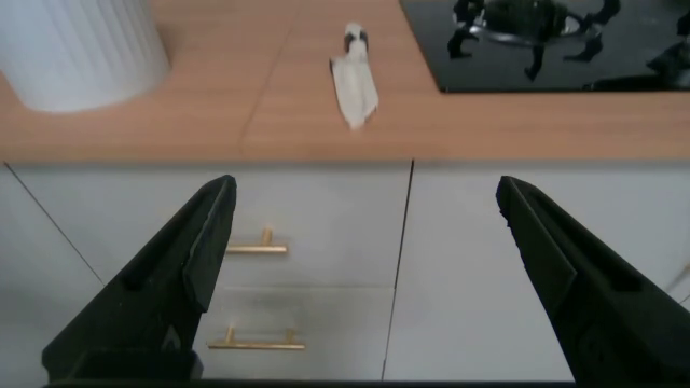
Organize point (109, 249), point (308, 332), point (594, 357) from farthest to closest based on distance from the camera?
point (308, 332) → point (109, 249) → point (594, 357)

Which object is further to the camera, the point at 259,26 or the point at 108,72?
the point at 259,26

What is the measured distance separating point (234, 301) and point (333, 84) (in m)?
0.36

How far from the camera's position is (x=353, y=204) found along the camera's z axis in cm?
38.4

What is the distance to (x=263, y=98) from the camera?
358 mm

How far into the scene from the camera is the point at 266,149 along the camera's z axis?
31.4 centimetres

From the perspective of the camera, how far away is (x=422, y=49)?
0.45 m

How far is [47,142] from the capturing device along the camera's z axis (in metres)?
0.31

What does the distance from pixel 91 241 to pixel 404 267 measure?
0.40 m

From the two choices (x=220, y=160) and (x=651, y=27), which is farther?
(x=651, y=27)

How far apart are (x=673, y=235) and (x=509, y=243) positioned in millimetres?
187

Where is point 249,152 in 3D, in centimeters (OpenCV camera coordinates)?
(-8.3, -3.6, 31.5)

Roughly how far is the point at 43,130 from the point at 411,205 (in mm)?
362

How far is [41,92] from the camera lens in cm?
33.4

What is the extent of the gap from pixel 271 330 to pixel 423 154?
44.1cm

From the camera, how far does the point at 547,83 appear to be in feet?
1.27

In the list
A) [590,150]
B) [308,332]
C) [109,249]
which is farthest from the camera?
[308,332]

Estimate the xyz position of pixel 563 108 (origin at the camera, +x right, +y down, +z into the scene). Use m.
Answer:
(0.217, -0.083, 0.345)

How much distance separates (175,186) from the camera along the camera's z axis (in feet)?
1.17

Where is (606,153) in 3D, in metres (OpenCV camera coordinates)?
(0.240, -0.035, 0.319)

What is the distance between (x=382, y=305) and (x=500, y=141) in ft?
1.09

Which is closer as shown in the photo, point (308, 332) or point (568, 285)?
point (568, 285)

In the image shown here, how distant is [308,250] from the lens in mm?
449
